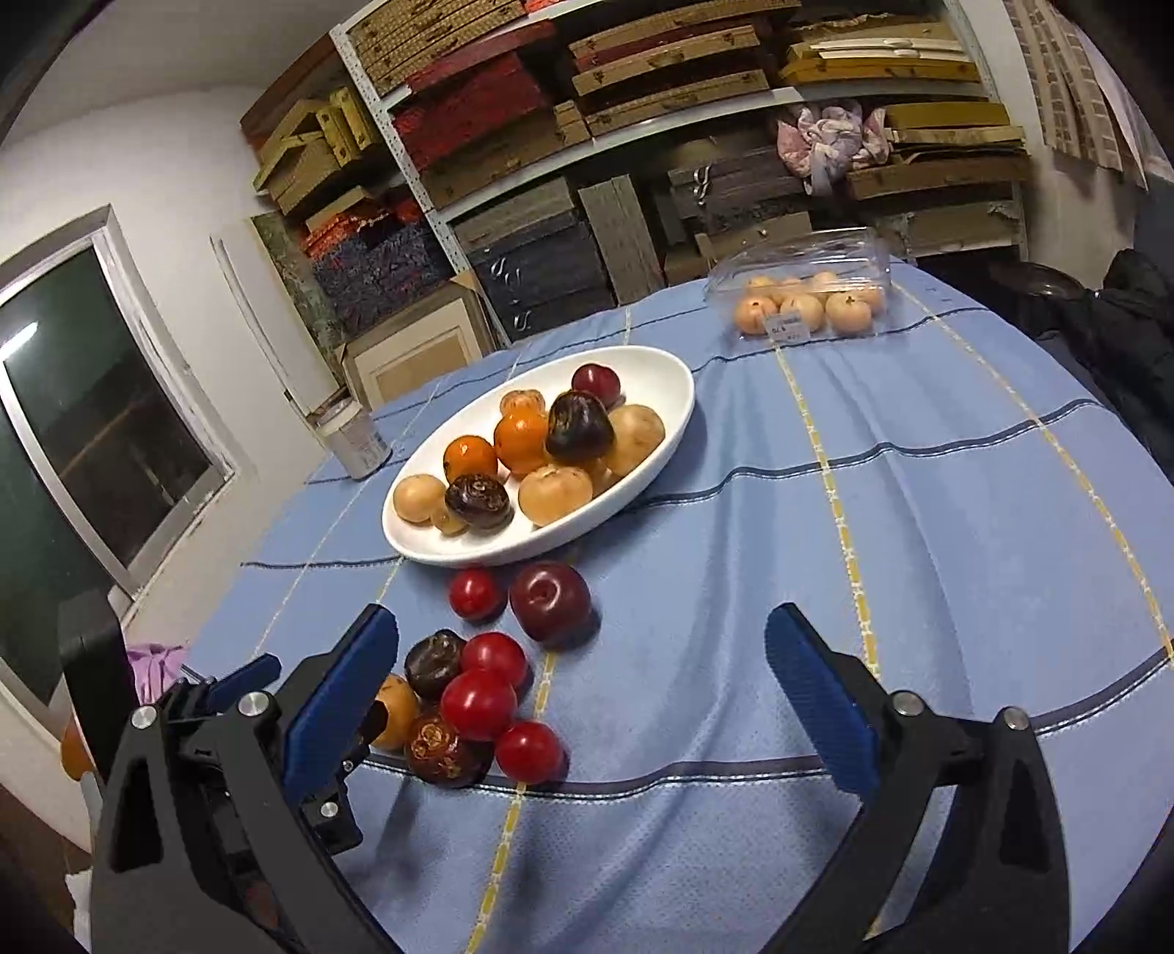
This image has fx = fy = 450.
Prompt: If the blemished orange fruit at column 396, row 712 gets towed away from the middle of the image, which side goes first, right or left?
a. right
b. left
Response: b. left

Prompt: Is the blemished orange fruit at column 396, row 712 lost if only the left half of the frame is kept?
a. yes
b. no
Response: b. no

